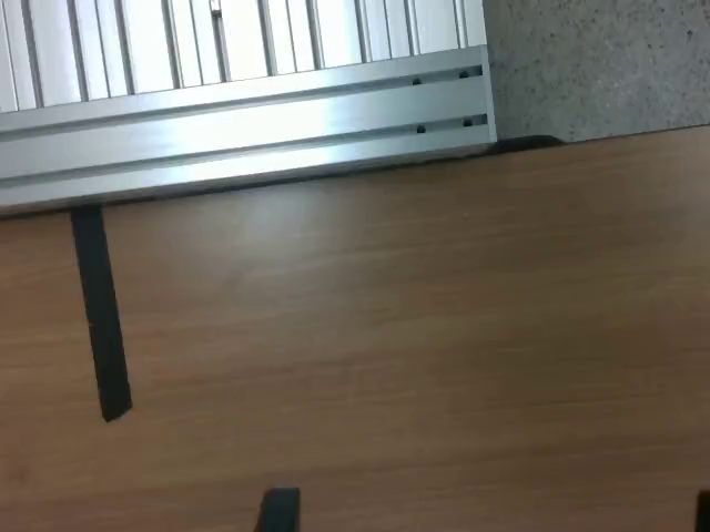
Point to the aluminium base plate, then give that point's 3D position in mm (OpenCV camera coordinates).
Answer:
(245, 122), at (-73, -99, 460)

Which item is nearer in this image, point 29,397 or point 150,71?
point 150,71

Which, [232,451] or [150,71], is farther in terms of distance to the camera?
[232,451]

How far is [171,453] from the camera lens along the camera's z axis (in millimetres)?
508

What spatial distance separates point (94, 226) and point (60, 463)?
0.18 metres

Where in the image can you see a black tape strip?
[100,309]

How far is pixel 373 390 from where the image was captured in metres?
0.50

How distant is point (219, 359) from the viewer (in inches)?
19.80

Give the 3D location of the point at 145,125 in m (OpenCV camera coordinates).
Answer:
(-0.141, -0.097, 0.462)

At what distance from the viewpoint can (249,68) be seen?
0.47m

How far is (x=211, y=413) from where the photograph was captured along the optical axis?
1.657 ft

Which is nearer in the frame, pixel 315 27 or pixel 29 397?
pixel 315 27

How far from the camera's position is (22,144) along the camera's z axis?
0.47 m

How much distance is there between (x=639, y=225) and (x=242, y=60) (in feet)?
0.99

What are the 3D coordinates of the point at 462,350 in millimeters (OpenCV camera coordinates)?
(79, 60, 494)

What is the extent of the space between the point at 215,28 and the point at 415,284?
22.8cm

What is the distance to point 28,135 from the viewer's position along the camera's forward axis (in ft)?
1.53

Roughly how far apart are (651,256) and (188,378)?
0.35 m

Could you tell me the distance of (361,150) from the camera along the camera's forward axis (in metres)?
0.46
